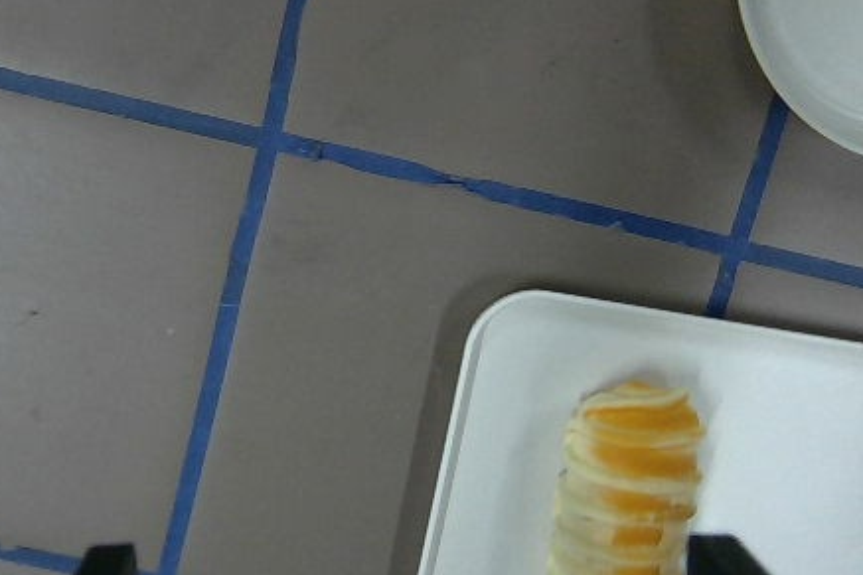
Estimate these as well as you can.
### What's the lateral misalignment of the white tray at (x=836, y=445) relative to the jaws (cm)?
24.5 cm to the right.

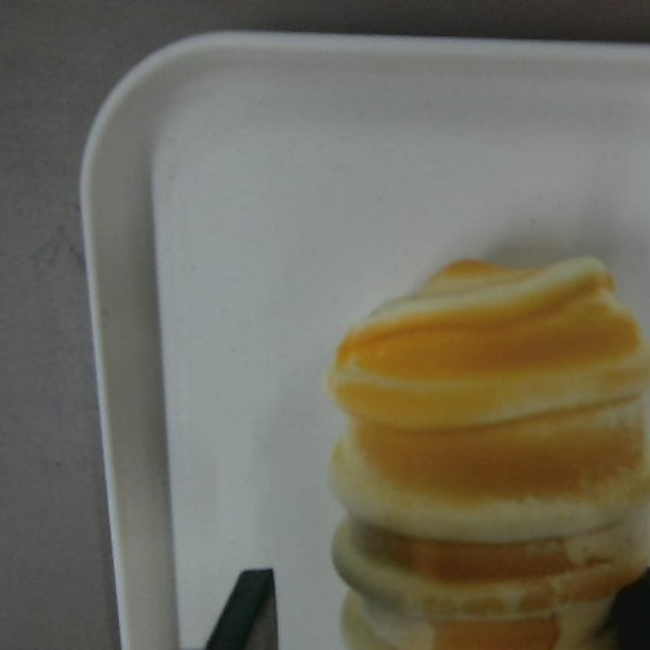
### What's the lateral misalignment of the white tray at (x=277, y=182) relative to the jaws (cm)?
3.7 cm to the left.

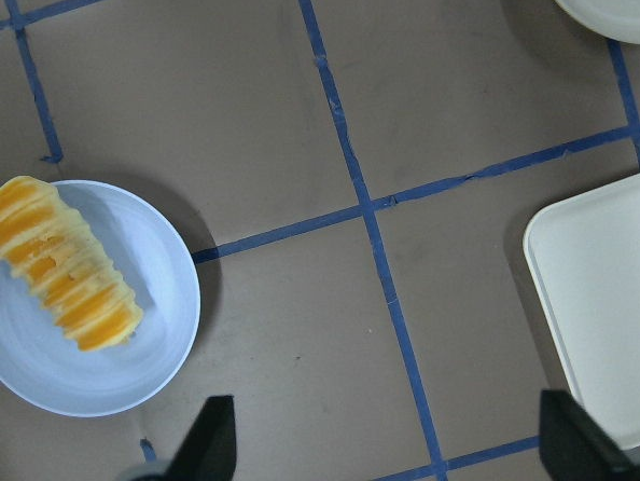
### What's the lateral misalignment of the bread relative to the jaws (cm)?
24.2 cm to the left.

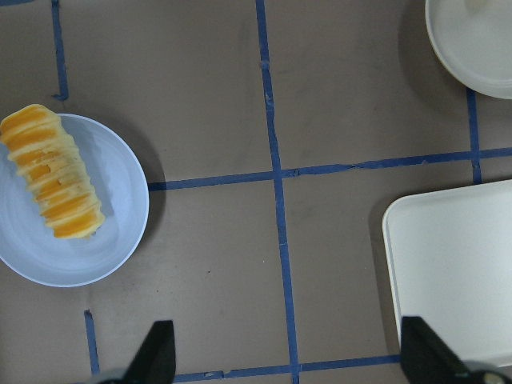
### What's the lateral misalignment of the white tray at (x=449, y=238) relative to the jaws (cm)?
21.6 cm to the right.

